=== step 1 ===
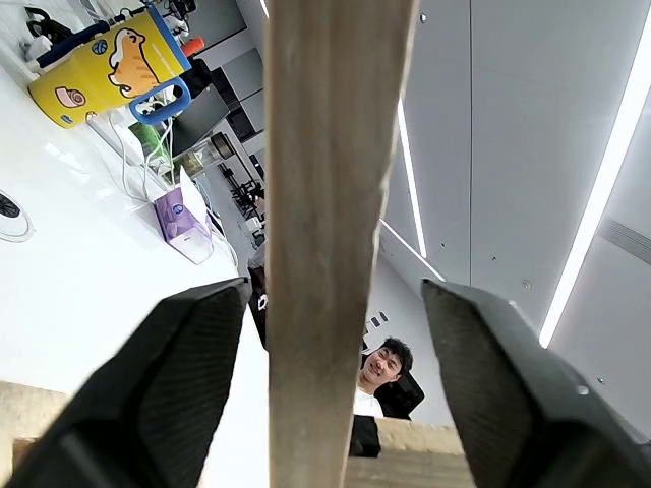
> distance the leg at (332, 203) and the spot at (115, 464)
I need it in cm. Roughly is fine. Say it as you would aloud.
Six centimetres
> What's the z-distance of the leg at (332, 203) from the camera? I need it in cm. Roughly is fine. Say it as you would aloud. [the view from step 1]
Six centimetres
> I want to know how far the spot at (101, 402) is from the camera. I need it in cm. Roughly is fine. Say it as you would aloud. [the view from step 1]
Five centimetres
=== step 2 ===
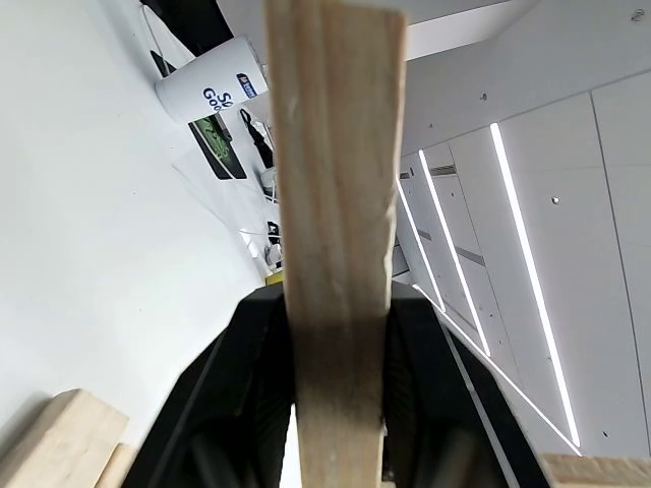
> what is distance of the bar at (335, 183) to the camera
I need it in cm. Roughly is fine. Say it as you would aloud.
Six centimetres
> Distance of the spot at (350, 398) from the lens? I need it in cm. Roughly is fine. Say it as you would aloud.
Eight centimetres
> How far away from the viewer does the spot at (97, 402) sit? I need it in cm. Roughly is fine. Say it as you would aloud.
Sixteen centimetres
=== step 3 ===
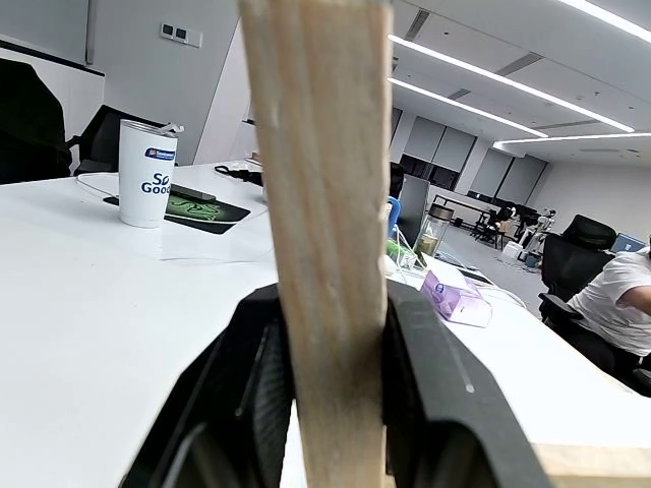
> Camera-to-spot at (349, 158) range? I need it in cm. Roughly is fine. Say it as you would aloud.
Six centimetres
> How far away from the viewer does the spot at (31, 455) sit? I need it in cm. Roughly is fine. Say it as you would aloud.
Eighteen centimetres
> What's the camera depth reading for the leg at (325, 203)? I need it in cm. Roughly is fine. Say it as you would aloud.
Six centimetres
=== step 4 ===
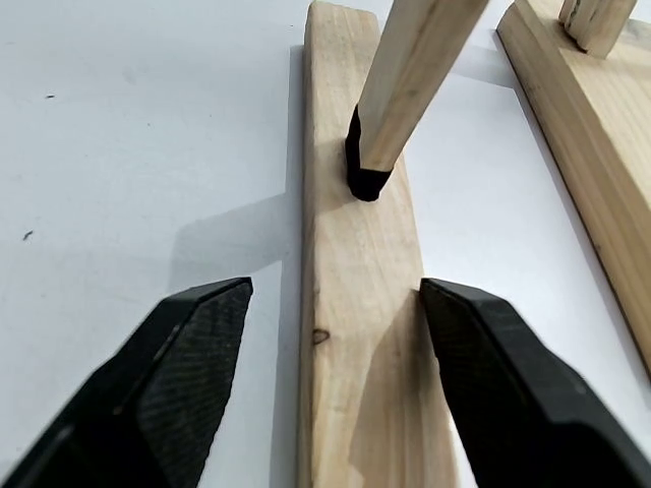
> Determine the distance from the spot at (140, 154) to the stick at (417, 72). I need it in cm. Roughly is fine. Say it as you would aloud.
Eleven centimetres
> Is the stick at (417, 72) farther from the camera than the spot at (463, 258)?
No
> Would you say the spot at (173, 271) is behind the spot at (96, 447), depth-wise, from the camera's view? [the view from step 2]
Yes
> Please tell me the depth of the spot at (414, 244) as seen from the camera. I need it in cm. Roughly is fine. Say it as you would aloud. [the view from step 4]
Ten centimetres
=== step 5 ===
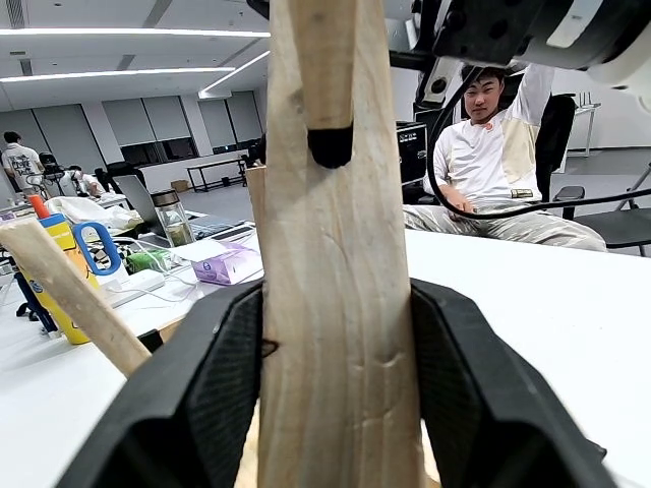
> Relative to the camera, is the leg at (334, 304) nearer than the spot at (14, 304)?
Yes
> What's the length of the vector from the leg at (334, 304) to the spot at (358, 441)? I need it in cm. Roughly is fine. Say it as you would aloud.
Three centimetres
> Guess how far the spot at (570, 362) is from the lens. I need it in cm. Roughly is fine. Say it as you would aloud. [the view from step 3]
Fifty-seven centimetres
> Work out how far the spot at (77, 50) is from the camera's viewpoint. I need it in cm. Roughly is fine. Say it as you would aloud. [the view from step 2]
Thirty-one centimetres
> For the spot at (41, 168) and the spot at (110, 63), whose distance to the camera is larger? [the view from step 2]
The spot at (110, 63)
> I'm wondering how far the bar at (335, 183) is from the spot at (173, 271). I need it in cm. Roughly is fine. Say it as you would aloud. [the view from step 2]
Thirty centimetres
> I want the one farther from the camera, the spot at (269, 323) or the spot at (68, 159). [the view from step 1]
The spot at (68, 159)
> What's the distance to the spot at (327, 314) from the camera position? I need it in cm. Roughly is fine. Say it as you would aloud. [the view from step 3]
Seven centimetres
